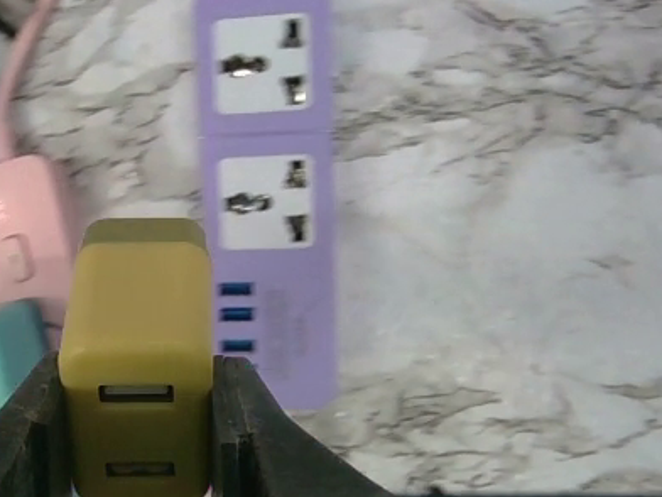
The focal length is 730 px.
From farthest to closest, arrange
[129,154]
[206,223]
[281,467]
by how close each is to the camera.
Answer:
[129,154] → [206,223] → [281,467]

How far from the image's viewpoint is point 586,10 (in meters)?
0.298

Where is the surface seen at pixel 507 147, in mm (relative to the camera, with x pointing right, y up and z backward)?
(65, 38, -301)

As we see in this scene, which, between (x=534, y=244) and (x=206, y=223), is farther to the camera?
(x=534, y=244)

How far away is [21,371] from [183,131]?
0.117 metres

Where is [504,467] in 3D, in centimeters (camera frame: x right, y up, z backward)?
(6.8, -8.9, -31.3)

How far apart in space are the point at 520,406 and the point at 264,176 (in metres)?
0.140

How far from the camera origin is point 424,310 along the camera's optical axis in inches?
12.04

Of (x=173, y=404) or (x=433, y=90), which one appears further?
(x=433, y=90)

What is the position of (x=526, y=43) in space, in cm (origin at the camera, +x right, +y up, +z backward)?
(7.1, 7.7, -29.8)

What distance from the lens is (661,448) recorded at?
0.314 m

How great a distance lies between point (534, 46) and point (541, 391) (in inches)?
5.25

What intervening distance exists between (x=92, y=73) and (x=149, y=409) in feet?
0.699

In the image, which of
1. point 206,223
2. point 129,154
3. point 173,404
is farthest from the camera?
point 129,154

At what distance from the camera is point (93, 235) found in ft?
0.464

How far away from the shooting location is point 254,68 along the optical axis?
265 mm

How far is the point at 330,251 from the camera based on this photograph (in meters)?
0.271

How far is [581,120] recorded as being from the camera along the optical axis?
301mm

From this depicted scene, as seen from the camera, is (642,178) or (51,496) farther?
(642,178)

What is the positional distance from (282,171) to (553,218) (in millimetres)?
109

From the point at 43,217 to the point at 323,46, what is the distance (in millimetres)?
122

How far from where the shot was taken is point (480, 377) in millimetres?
309

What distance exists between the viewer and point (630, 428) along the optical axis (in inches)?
12.32
